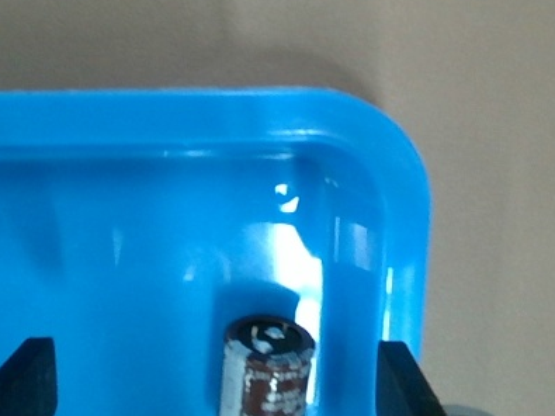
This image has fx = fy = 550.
please estimate depth for the capacitor at (269, 398)
Give it in mm. Digits only.
173
Tell me the distance from the viewpoint to the spot at pixel (114, 352). Give it in mm. Digits only.
192
depth of the spot at pixel (308, 314)
Give it in mm. Digits only.
196
depth from camera for the spot at pixel (441, 316)
Give it in mm. Digits only.
206
For this image, determine the depth of the spot at pixel (316, 75). Give it in mm. Digits only.
173
Depth reading at the spot at pixel (155, 222) (mm)? Digits only.
180
Camera-to-spot at pixel (252, 388) range (mm)? Digits only.
172
